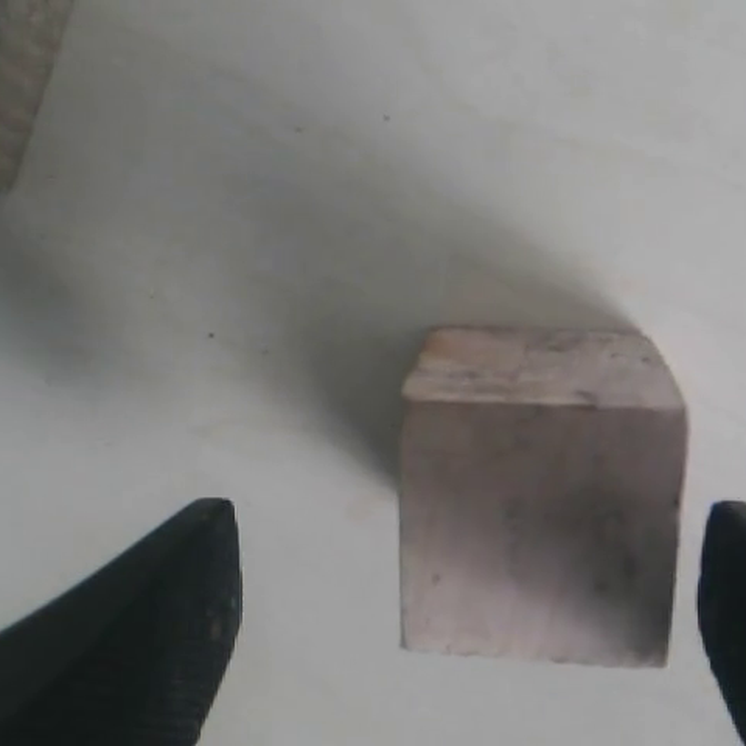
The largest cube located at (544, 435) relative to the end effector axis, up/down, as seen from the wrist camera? Roughly 24 mm up.
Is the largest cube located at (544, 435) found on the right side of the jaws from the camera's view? Yes
